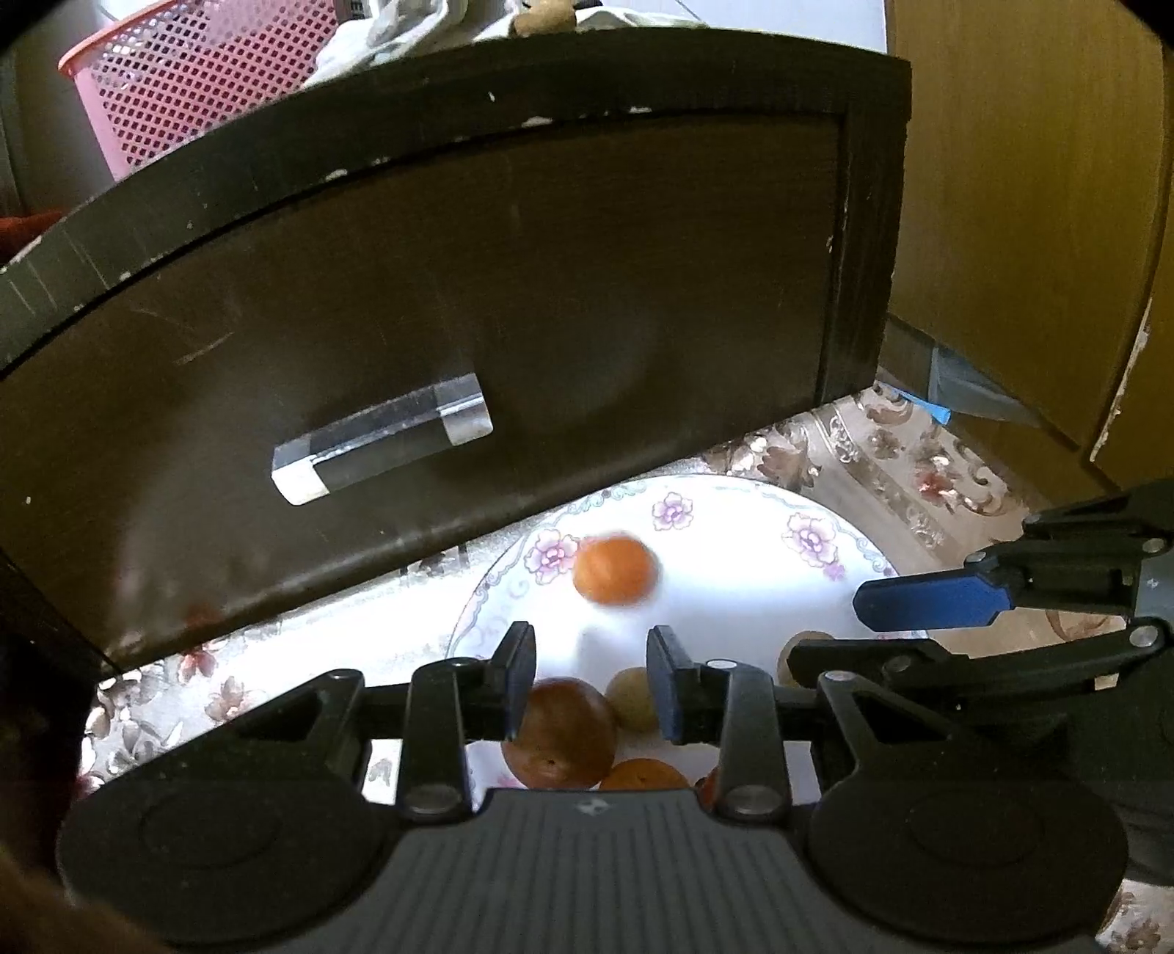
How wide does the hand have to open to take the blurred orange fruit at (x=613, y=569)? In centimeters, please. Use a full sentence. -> The blurred orange fruit at (x=613, y=569) is roughly 4 centimeters across.
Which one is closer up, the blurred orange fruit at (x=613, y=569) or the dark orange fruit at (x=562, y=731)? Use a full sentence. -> Measured from the camera, the closer of the blurred orange fruit at (x=613, y=569) and the dark orange fruit at (x=562, y=731) is the dark orange fruit.
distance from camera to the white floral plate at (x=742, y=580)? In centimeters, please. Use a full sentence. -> Along the camera's viewing axis, the white floral plate at (x=742, y=580) is 23 centimeters out.
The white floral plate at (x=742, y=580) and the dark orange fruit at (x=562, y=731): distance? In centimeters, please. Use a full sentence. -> The Euclidean distance from the white floral plate at (x=742, y=580) to the dark orange fruit at (x=562, y=731) measures 11 centimeters.
